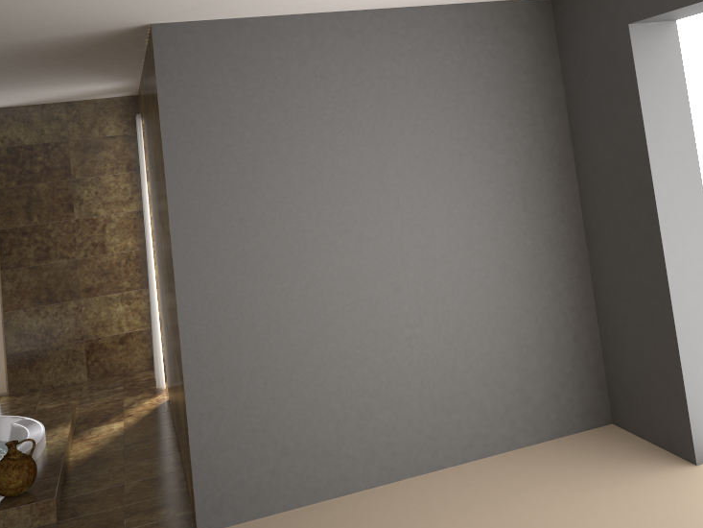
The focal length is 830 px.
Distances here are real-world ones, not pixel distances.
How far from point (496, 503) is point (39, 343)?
4.97 m

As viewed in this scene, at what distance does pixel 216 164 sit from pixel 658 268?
2323 millimetres

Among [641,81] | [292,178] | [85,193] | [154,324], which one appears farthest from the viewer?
[85,193]

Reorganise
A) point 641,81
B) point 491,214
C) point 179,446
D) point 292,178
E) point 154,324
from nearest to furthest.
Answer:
point 641,81, point 292,178, point 491,214, point 179,446, point 154,324

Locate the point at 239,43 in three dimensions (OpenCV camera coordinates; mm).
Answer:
(-601, -1140, 4287)

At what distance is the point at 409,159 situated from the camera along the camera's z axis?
4.59 m

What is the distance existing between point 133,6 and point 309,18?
1040mm

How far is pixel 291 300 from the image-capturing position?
450cm

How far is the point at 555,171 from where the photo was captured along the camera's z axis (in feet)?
15.9

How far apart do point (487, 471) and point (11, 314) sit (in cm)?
486

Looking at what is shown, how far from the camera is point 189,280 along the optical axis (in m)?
4.35

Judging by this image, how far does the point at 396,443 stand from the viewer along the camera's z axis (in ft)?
15.5

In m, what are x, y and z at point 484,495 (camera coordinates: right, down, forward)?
(0.66, 1.09, 4.40)

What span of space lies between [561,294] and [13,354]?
5087mm

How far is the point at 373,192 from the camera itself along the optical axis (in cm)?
456

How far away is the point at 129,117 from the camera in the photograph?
784 cm

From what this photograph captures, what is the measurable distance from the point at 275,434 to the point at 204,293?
80 centimetres

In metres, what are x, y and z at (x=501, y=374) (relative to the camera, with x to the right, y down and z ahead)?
(0.83, 0.59, 4.85)

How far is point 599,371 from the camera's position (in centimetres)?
501

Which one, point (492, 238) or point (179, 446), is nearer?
point (492, 238)

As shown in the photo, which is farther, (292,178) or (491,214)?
(491,214)

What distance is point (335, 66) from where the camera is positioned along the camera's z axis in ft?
14.5

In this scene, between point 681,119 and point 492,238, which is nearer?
point 681,119
